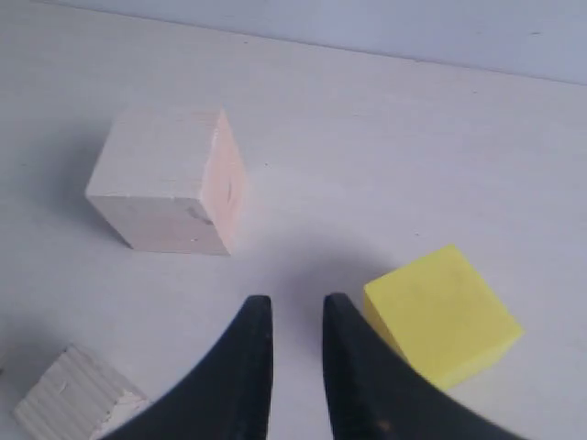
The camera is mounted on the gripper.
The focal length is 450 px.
To push the yellow cube at (433,307) away from the large pale wood cube at (166,183), should I put my hand on the right or left side of the yellow cube at (433,307), as seen from the camera?
left
To make the yellow cube at (433,307)'s bounding box enclose the large pale wood cube at (166,183) as well, do you extend it on the right or left side?
left
